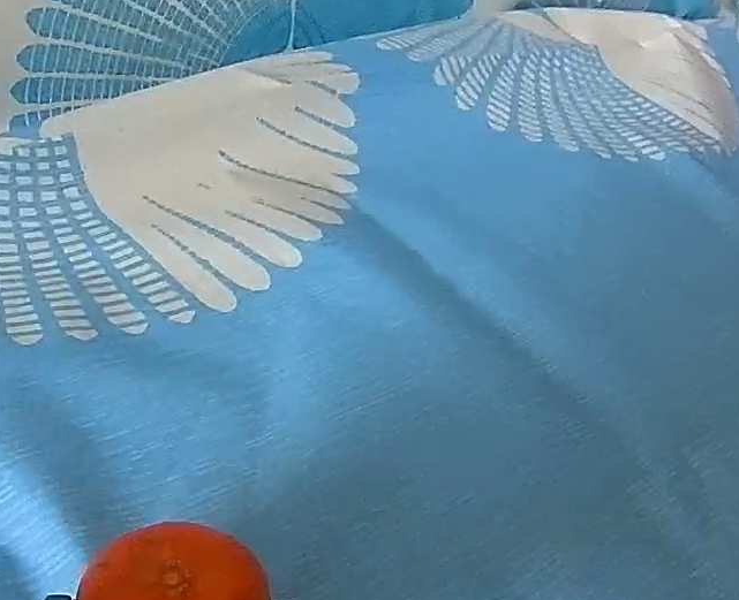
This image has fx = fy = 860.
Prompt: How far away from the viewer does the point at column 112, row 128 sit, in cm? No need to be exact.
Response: Depth: 31 centimetres.

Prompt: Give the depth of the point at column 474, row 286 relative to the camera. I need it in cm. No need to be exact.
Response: 28 centimetres, roughly.

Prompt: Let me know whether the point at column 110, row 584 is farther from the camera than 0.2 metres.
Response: No

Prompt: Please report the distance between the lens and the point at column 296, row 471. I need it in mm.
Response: It's 199 millimetres away.

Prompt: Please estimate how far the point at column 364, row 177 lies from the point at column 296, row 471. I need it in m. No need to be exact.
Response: Just about 0.15 metres.

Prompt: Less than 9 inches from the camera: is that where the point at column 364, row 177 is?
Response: No

